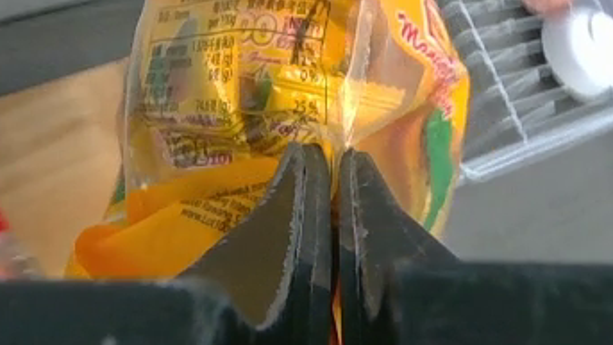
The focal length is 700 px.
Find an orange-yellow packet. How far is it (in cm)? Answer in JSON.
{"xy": [292, 27], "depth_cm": 14.9}
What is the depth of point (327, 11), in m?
0.150
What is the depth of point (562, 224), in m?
0.760
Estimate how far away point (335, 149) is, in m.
0.140
